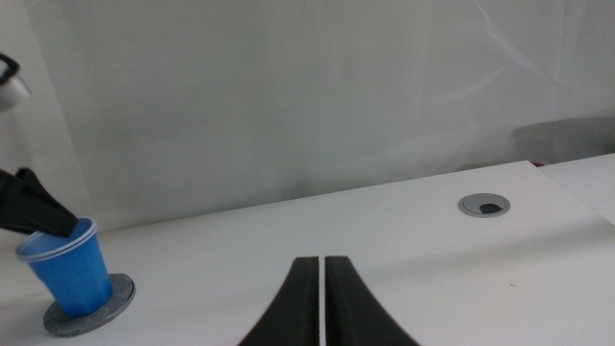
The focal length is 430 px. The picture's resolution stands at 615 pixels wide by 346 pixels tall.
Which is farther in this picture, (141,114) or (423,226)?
(141,114)

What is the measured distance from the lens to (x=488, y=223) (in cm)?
47.6

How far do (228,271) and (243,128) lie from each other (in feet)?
0.65

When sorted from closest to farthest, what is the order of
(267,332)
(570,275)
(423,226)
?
1. (267,332)
2. (570,275)
3. (423,226)

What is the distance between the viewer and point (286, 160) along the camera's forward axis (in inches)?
23.94

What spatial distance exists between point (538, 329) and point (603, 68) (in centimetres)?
47.3

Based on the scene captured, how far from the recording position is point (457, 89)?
23.80 inches

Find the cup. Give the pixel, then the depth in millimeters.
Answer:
(70, 272), 400 millimeters

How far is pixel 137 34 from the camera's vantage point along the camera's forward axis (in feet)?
1.70

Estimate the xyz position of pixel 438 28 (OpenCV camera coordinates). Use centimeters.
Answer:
(16.9, -18.6, 56.5)

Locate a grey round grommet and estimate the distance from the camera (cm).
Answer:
[485, 204], 51.7 cm

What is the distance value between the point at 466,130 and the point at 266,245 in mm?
337

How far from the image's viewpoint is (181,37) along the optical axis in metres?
0.53

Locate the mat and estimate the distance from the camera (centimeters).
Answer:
(117, 296), 44.7 centimeters

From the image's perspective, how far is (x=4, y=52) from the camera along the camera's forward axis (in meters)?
0.50

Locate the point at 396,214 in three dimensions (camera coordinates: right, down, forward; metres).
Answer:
(0.107, 0.052, 0.526)

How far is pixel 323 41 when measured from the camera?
549 millimetres

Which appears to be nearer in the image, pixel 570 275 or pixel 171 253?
pixel 570 275

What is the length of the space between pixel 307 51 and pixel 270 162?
159 mm

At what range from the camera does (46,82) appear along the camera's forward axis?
1.723ft
